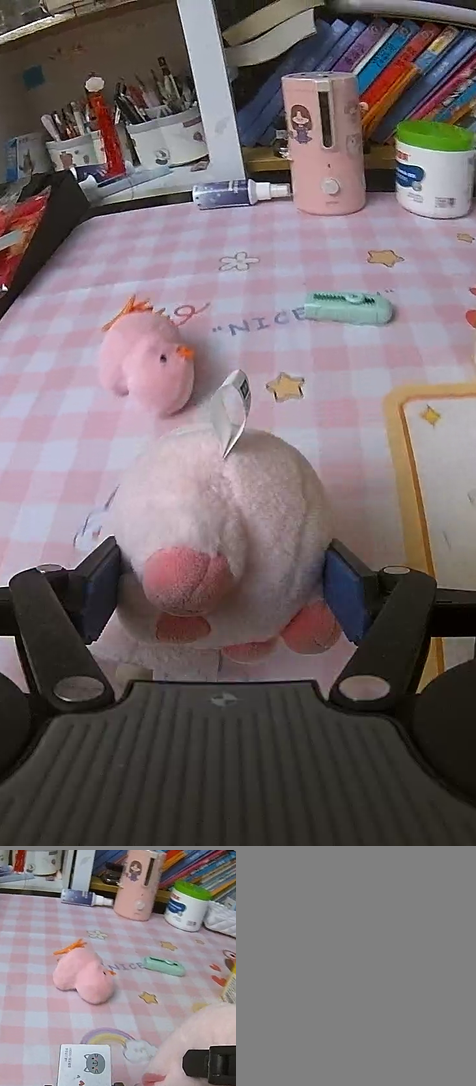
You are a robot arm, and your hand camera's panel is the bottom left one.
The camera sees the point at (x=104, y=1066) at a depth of 14.7 cm.
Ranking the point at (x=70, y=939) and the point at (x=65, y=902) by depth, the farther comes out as the point at (x=65, y=902).
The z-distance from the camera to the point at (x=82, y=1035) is 32.2 cm.
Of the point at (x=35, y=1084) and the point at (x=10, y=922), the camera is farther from the point at (x=10, y=922).
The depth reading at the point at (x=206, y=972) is 53.5 cm.
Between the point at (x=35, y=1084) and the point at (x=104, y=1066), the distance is 13.7 cm.
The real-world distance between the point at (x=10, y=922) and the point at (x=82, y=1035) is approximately 30.7 cm.
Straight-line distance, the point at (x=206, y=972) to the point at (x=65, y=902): 34.6 cm.
